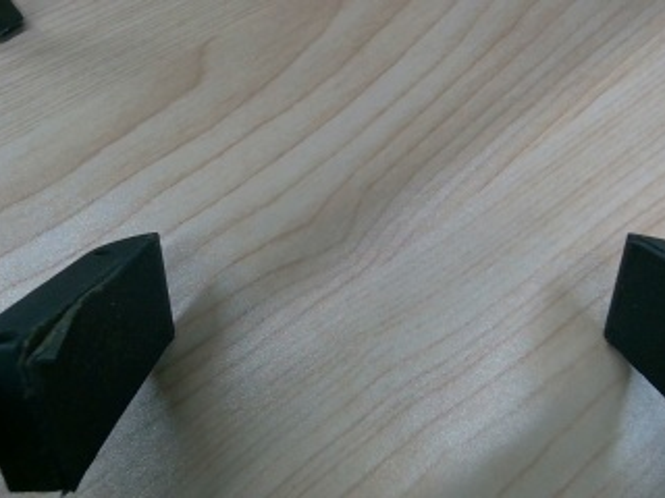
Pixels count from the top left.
### the depth at the point at (429, 194)? Reply in plain English.
The photo places the point at (429, 194) at a depth of 80 mm.

### Say whether the point at (551, 310) is located less than 30 mm from the camera that shot this. Answer yes or no.
no

### Of the point at (308, 69) and the point at (468, 438), which is a longer way from the camera? Reply in plain English.
Checking the point at (308, 69) against the point at (468, 438), the farther from the camera turns out to be the point at (308, 69).

### Distance of the point at (341, 194) from camera < 50 mm? Answer yes or no.
no

### What is the distance between the camera and the point at (304, 75)? Reply in plain English.
From the viewpoint of this photo, the point at (304, 75) is 93 mm away.

### What's the range from the camera to the point at (404, 183)? Reply in plain English.
Along the camera's viewing axis, the point at (404, 183) is 81 mm out.

### Can you estimate how far the point at (468, 438) is from the point at (308, 69)? Reply in plain English.
The real-world distance between the point at (308, 69) and the point at (468, 438) is approximately 75 mm.

